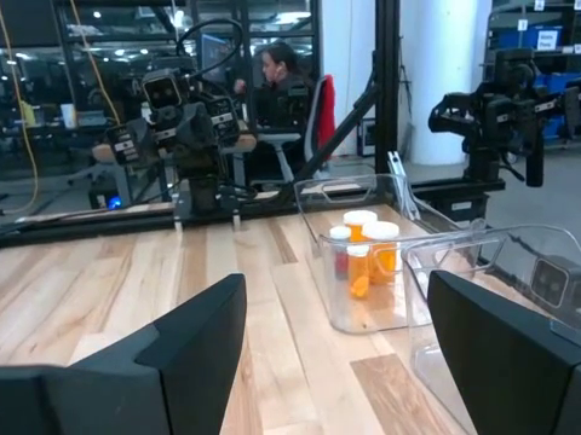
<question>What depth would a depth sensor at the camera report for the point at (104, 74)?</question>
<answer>roughly 345 cm</answer>
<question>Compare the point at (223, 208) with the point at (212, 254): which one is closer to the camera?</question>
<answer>the point at (212, 254)</answer>
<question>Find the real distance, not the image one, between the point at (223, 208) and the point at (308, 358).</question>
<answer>roughly 43 cm</answer>
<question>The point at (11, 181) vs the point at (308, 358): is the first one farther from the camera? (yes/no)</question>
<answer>yes</answer>
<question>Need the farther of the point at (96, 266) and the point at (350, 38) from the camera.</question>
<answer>the point at (350, 38)</answer>
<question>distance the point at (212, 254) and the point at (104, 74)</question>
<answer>roughly 347 cm</answer>
